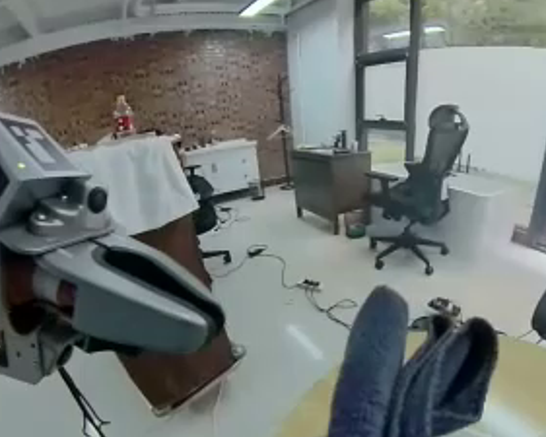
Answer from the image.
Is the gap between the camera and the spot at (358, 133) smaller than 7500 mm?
yep

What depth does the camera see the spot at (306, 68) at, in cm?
422.7 cm

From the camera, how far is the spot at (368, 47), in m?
3.484 m

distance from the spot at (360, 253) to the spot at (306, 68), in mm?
3108 mm

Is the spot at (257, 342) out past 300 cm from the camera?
nope

